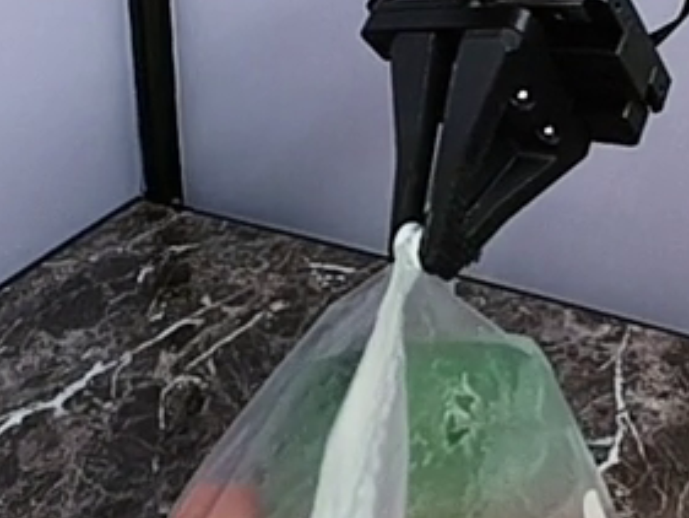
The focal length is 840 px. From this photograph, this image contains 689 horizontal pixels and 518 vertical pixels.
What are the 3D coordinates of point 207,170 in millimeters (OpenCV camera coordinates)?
(-139, -90, 846)

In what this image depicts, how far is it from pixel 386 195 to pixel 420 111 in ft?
1.614

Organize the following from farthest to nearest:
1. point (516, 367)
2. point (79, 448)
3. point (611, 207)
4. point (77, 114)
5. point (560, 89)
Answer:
point (77, 114) > point (611, 207) > point (79, 448) > point (560, 89) > point (516, 367)

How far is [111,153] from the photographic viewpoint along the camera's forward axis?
796 mm

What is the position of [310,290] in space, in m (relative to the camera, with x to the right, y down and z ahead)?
(-0.027, 0.025, 0.661)

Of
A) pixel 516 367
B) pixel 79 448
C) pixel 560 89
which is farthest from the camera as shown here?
pixel 79 448

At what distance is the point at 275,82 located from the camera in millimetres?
769

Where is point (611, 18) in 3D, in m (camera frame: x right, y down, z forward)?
(0.083, -0.075, 0.247)

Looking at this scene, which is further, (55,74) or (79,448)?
(55,74)

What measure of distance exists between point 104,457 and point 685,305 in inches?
19.01

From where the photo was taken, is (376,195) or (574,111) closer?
(574,111)

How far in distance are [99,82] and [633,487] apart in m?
0.580

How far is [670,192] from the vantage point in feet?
2.118

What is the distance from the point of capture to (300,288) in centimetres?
66.1

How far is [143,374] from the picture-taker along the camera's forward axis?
1.838 ft

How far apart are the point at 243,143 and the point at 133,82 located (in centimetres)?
12.7

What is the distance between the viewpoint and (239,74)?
30.82 inches

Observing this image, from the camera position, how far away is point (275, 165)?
80.6cm

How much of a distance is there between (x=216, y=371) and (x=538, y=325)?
0.241 m

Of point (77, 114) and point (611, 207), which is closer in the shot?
point (611, 207)

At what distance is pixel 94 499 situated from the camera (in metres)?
0.454

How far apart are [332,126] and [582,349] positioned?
311 mm

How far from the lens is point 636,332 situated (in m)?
0.614
